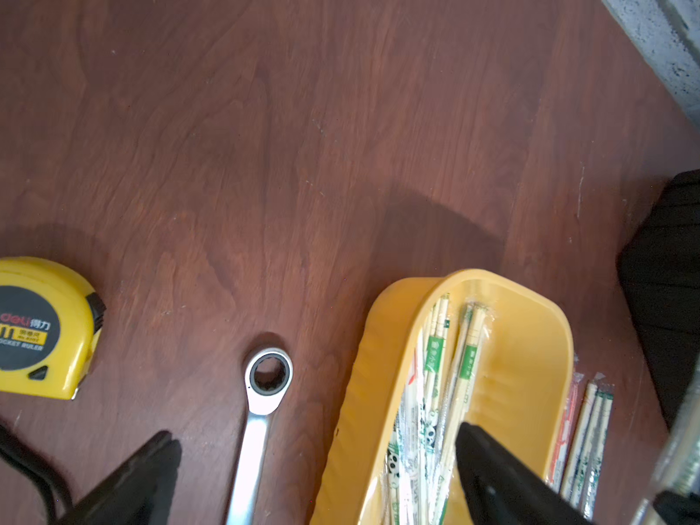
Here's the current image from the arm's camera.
the spot at 421,78 camera depth (mm):
238
distance from the spot at 166,291 to the spot at 383,81 (mm):
201
the storage box near 357,409 ↔ the spot at 327,150 distance (mm):
166
